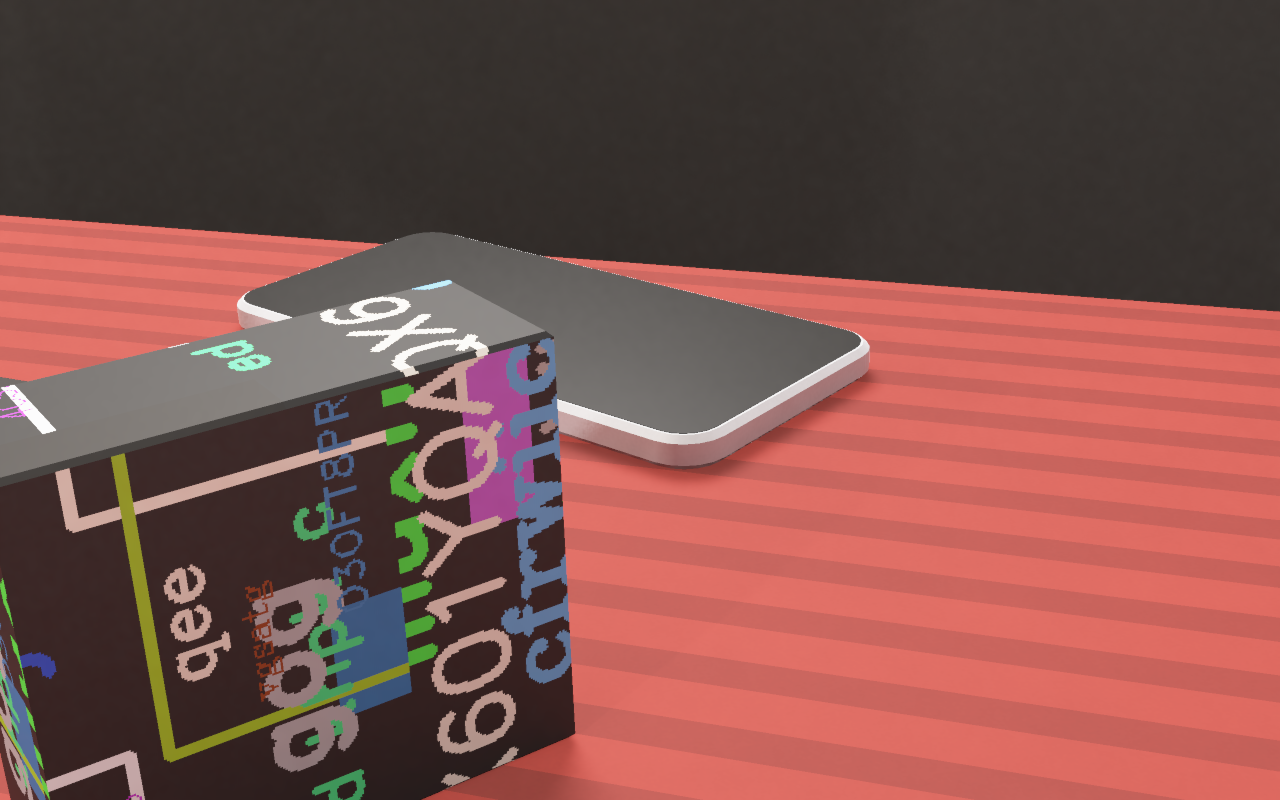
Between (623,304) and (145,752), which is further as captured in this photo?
(623,304)

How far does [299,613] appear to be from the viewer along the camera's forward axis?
0.220 metres

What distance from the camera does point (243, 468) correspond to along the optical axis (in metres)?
0.208

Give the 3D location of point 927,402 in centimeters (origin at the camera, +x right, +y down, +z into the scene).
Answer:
(6.6, 0.1, 37.2)

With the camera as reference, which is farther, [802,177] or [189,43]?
[189,43]

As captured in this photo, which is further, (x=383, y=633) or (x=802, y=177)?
(x=802, y=177)

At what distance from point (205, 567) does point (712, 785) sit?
84 mm

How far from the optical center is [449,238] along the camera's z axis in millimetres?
469

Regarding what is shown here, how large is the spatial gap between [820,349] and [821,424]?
1.01 inches

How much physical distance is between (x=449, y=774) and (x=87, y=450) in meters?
0.079

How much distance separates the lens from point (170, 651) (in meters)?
0.210

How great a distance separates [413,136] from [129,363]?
65.0cm

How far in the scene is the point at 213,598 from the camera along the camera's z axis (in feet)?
0.693

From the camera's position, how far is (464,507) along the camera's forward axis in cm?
23.0

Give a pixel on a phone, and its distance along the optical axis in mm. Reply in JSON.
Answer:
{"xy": [611, 344], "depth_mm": 389}

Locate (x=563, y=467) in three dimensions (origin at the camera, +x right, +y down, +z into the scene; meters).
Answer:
(-0.016, 0.014, 0.347)

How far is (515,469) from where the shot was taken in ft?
0.765

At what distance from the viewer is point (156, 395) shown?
0.212 meters
